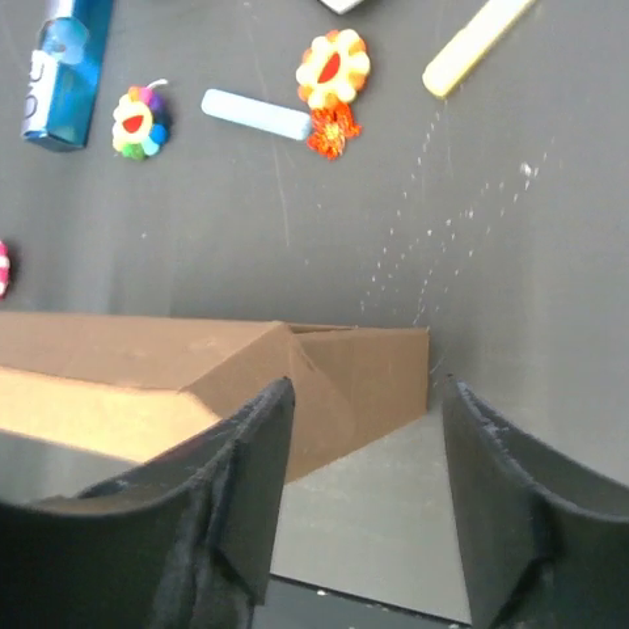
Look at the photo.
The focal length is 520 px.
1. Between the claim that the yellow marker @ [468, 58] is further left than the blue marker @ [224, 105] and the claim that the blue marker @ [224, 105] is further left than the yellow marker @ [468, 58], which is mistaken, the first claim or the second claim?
The first claim
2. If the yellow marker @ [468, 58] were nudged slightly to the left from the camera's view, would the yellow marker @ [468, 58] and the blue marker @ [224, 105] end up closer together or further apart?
Closer together
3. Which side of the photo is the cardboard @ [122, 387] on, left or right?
Left
